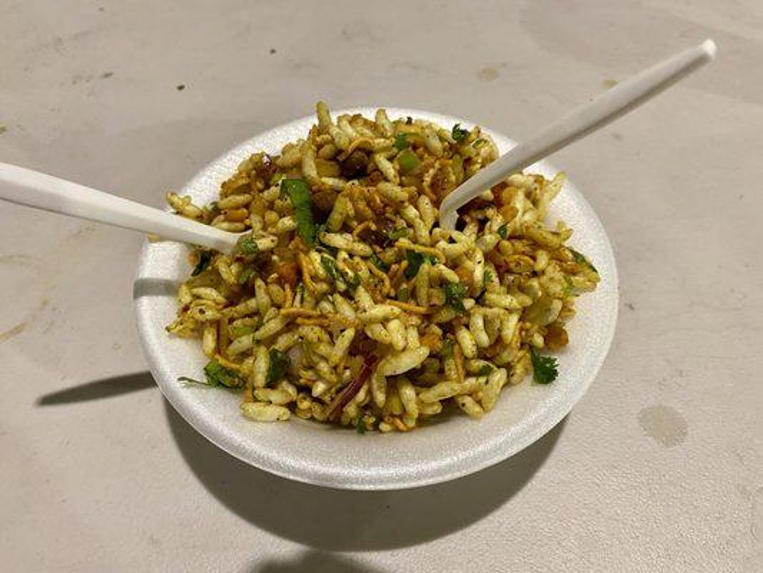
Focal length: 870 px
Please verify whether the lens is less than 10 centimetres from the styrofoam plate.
no
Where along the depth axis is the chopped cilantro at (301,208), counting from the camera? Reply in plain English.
I'd estimate 30.9 centimetres.
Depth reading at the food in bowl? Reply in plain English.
I'd estimate 30.1 centimetres.
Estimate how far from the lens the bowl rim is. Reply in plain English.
Approximately 27.6 centimetres.
